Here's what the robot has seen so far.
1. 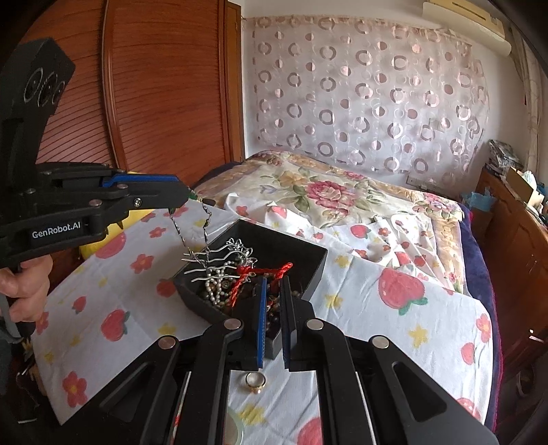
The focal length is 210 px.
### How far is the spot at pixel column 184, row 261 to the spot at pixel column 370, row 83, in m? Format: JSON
{"result_m": 1.913}

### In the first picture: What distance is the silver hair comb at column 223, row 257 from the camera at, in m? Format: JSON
{"result_m": 0.272}

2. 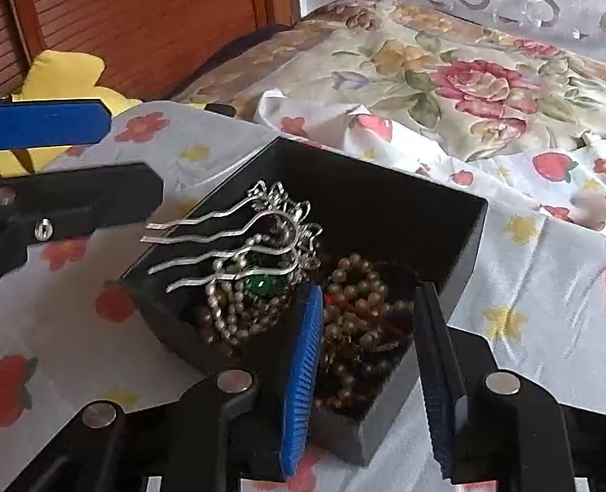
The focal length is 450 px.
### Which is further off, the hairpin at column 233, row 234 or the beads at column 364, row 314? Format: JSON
{"result": "hairpin"}

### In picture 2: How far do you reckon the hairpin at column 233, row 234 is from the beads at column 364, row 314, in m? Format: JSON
{"result_m": 0.086}

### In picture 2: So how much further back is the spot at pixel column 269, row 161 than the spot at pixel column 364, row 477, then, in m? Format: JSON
{"result_m": 0.079}

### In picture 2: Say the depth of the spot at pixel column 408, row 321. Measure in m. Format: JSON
{"result_m": 0.212}

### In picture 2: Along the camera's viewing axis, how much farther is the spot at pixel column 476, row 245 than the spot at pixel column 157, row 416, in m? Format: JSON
{"result_m": 0.133}

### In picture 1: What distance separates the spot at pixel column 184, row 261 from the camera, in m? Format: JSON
{"result_m": 0.276}

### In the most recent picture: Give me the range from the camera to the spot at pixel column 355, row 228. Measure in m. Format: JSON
{"result_m": 0.251}

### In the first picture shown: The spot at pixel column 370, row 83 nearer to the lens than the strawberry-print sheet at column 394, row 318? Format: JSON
{"result": false}

